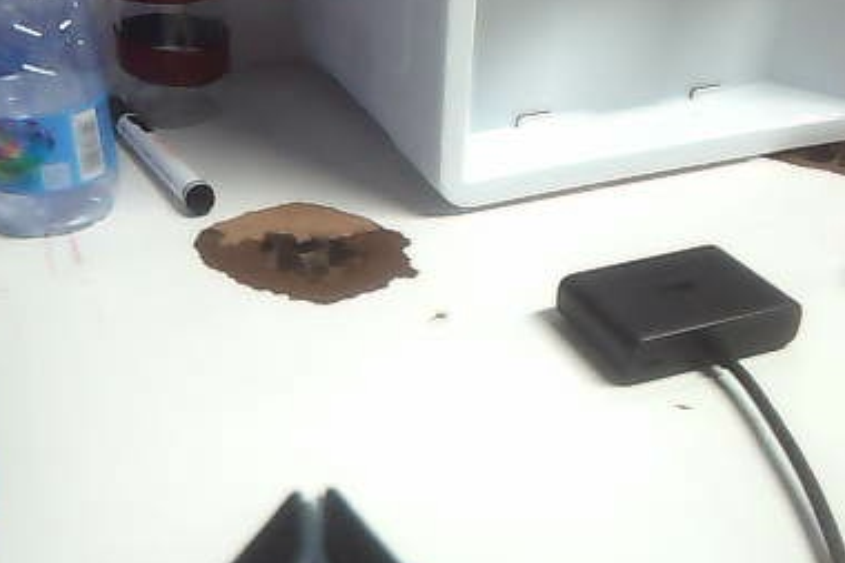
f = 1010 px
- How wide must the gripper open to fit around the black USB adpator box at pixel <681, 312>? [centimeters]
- It's about 7.6 centimeters across.
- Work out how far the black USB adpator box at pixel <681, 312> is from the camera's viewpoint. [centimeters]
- It's about 36.8 centimeters away.
